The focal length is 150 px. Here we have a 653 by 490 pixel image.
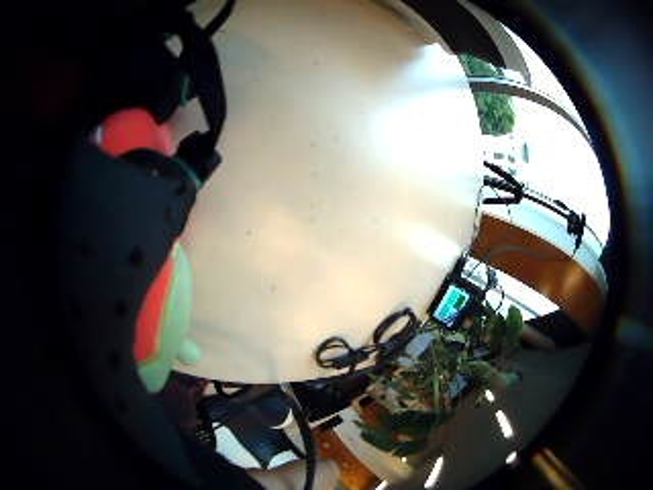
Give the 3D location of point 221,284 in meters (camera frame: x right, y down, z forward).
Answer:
(-0.061, 0.027, 0.072)

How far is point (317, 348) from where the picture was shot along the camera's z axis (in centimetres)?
13.9

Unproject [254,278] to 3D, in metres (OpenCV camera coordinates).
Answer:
(-0.045, 0.025, 0.082)

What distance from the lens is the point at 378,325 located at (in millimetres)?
196

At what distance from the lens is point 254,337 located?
0.307 feet

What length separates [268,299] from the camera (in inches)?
3.58

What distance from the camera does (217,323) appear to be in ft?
0.250

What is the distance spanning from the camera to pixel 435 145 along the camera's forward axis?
131 millimetres

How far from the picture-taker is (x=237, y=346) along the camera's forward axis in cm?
9.0

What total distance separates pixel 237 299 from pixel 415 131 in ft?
0.615

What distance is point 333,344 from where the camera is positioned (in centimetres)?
15.8

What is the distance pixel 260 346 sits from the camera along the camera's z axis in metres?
0.099

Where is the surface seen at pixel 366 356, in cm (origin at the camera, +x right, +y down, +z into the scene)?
(5.3, 18.3, 19.3)
